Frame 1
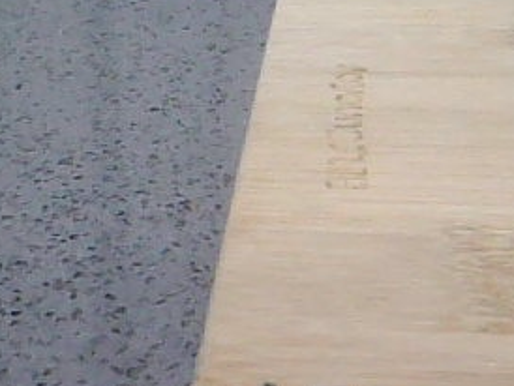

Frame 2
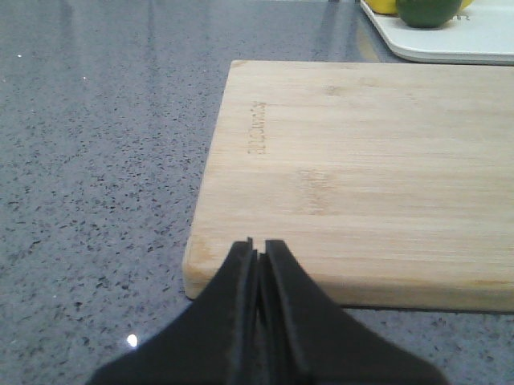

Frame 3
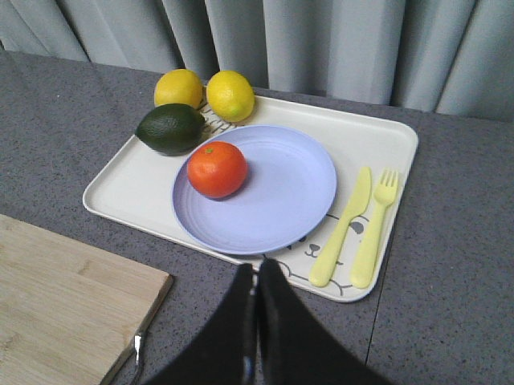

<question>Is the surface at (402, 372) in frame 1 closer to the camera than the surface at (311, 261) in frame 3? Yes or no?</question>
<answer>Yes.</answer>
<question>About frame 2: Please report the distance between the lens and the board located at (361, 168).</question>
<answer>20.2 cm.</answer>
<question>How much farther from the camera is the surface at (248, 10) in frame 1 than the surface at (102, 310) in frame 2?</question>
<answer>20.2 cm.</answer>
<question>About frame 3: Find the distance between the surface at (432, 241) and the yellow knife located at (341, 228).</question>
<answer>9.7 cm.</answer>
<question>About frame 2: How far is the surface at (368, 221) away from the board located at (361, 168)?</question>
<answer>4.1 cm.</answer>
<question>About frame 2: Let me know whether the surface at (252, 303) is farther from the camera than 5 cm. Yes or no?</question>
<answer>Yes.</answer>
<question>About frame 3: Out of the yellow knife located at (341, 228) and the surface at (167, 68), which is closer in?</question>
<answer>The yellow knife located at (341, 228).</answer>
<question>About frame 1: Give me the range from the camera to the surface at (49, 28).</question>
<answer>34.0 cm.</answer>
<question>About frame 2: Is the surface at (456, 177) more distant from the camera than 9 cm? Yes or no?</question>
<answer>Yes.</answer>
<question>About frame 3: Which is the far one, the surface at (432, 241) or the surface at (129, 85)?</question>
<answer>The surface at (129, 85).</answer>
